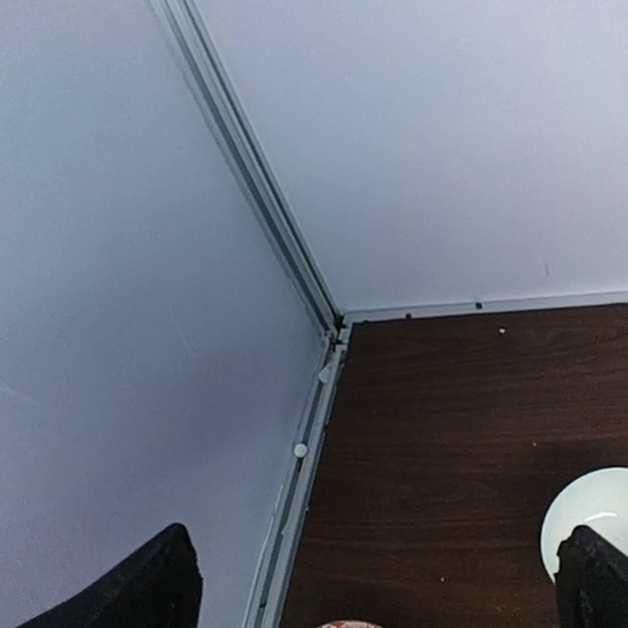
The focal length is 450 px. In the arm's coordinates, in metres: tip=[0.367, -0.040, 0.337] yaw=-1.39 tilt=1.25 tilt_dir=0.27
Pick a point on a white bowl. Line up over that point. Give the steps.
White bowl: at (623, 503)
Going straight down, the gripper lands: below the image
Offset right in the image ≈ 0.140 m
Offset up in the image ≈ 0.099 m
Image right, in the arm's axes = (cos(yaw), sin(yaw)) = (cos(-1.39), sin(-1.39)) = (0.180, -0.984)
Image up, in the arm's axes = (-sin(yaw), cos(yaw)) = (0.984, 0.180)
Move = offset right × image right + offset up × image up = 0.140 × (0.180, -0.984) + 0.099 × (0.984, 0.180) = (0.123, -0.120) m
Goal = tip + move = (0.367, -0.040) + (0.123, -0.120) = (0.490, -0.160) m
Distance to move = √(0.123² + (-0.120)²) = 0.172 m
Lined up before the move (within 0.02 m)? 0.172 ≥ 0.02, so no
